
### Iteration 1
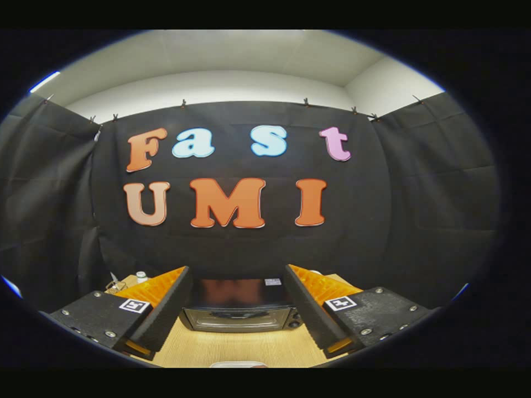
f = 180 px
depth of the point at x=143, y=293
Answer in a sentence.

Its depth is about 3.1in.

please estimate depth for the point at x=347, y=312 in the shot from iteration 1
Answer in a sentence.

The depth is 2.5in.


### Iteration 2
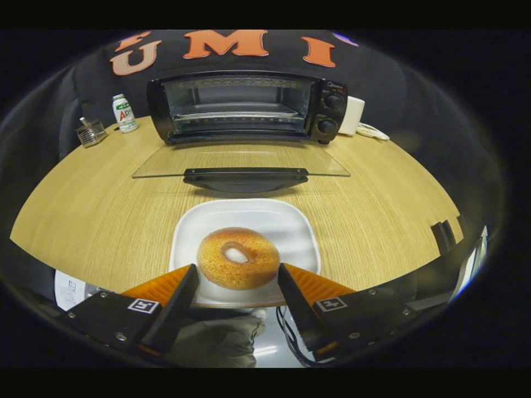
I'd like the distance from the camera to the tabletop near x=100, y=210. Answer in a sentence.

It's about 8.0in away.

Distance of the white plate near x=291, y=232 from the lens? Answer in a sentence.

It's roughly 8.2in from the lens.


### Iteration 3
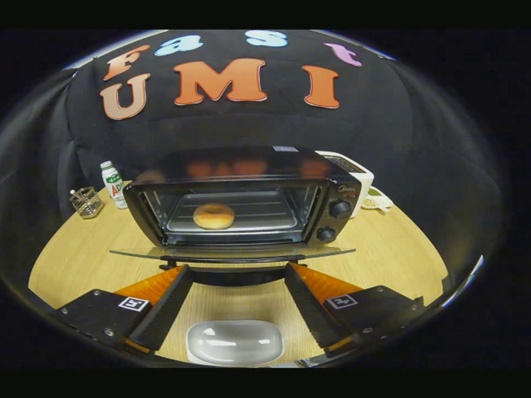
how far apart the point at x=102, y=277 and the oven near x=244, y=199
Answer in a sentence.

They're about 15.5in apart.

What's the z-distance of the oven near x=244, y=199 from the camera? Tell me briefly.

About 16.4in.

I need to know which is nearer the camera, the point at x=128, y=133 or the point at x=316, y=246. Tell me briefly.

The point at x=316, y=246, it seems.


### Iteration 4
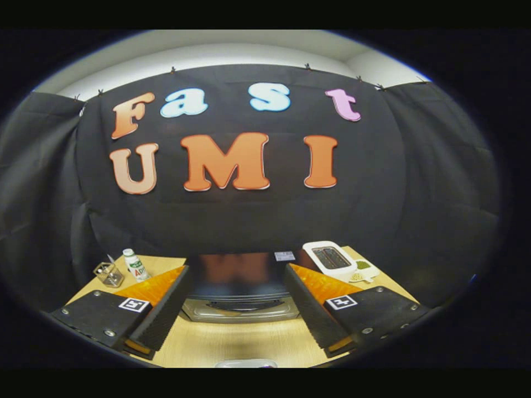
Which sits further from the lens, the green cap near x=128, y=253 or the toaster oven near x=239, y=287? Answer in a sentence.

It's the green cap.

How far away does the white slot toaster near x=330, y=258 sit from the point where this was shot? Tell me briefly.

20.9in.

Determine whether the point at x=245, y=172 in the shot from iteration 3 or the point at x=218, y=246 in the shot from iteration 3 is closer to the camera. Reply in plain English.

The point at x=245, y=172 in the shot from iteration 3, I think.

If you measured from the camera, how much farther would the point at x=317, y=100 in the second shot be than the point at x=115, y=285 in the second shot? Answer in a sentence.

The gap is 6.1in.

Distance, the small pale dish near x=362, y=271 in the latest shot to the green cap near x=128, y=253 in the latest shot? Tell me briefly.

Somewhere around 35.6in.

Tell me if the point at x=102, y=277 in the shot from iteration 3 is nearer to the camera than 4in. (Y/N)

N

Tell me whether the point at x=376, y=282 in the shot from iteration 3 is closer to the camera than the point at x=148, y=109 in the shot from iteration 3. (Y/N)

Y

